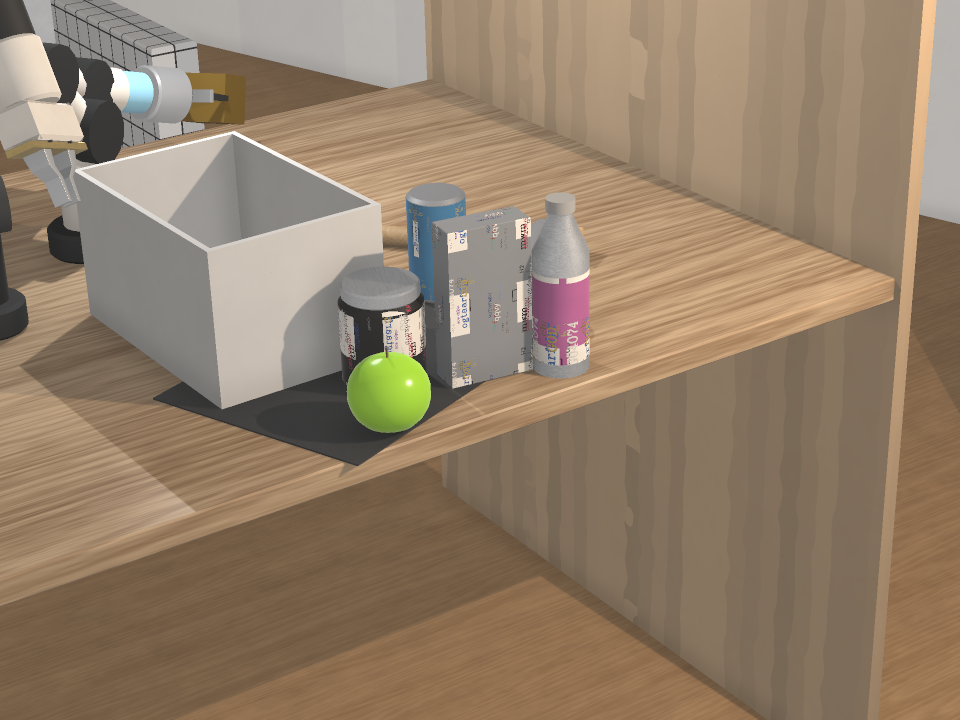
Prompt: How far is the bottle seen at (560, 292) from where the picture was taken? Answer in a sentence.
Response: I'd say 1.90 m.

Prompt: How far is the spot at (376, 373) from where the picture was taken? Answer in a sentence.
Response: I'd say 1.80 m.

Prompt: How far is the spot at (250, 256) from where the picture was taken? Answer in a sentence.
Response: I'd say 1.85 m.

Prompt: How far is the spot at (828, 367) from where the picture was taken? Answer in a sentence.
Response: I'd say 2.29 m.

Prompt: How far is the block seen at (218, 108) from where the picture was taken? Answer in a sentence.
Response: I'd say 2.47 m.

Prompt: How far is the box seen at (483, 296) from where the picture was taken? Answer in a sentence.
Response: I'd say 1.89 m.

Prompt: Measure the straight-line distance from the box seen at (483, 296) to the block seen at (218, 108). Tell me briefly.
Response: Straight line: 0.72 m.

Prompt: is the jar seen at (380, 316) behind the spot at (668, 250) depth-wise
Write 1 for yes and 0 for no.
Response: 0

